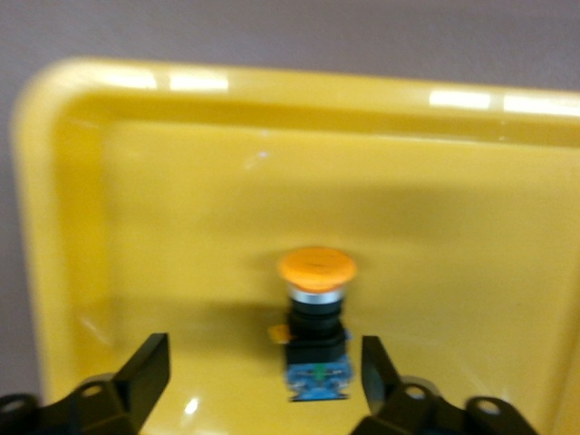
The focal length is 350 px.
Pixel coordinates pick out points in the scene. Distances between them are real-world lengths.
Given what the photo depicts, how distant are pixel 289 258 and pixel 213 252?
0.043m

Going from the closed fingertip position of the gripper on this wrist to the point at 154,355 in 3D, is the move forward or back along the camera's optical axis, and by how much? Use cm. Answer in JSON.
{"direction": "back", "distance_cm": 3.1}

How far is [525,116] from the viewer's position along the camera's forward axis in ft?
0.531

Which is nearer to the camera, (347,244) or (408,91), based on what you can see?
(408,91)

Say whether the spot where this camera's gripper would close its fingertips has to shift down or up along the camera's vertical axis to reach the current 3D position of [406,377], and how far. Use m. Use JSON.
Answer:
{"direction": "down", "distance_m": 0.039}

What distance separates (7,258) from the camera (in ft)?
0.626

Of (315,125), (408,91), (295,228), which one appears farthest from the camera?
(295,228)

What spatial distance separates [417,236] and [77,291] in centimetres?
18.4

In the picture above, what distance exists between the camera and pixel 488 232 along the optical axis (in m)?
0.200

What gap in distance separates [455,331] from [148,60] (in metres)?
0.230

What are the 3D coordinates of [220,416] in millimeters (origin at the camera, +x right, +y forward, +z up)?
(-46, 222, -126)

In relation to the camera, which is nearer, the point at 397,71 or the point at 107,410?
the point at 107,410

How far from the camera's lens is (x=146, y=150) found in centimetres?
18.0

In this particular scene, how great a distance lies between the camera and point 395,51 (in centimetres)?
17.5

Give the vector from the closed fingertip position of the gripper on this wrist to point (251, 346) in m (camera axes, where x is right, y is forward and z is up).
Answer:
(-0.014, 0.047, -0.017)

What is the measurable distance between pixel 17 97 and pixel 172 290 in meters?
0.125

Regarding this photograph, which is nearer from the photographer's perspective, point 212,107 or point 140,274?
point 212,107

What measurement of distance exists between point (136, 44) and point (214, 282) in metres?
0.129

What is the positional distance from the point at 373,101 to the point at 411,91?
0.66 inches

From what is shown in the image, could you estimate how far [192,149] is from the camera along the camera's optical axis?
18.1cm

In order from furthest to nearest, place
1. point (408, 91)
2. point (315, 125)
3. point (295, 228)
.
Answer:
1. point (295, 228)
2. point (315, 125)
3. point (408, 91)

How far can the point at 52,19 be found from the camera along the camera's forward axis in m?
0.165

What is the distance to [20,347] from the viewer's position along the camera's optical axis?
0.204 metres

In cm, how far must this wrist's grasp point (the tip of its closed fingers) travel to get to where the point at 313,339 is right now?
2.9

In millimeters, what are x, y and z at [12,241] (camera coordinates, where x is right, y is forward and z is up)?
(-152, 189, -12)

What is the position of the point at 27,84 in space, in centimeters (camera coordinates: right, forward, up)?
(-13.0, 17.1, 6.6)

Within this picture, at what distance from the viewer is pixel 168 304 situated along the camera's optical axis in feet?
0.661
